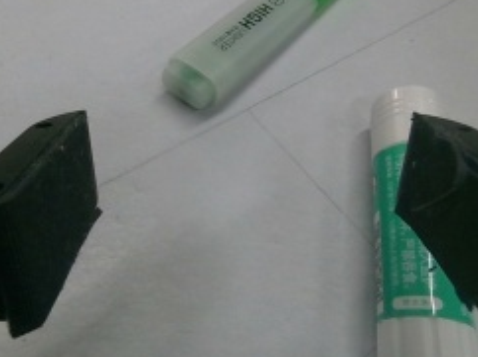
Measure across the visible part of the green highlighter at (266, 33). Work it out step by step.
Real size ≈ 2.5 cm
Edge pixels: (242, 4), (280, 50)
Size in the image = √((280 - 242)² + (50 - 4)²) = 60 px
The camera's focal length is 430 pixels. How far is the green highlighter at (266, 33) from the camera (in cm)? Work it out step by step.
Depth = focal length · real size / size in the image = 430 · 2.5 / 60 = 17.9 cm
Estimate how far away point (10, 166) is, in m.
0.077
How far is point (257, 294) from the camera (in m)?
0.133
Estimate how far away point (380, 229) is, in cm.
13.3
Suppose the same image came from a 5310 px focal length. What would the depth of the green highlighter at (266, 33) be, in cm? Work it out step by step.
Depth = focal length · real size / size in the image = 5310 · 2.5 / 60 = 221.2 cm
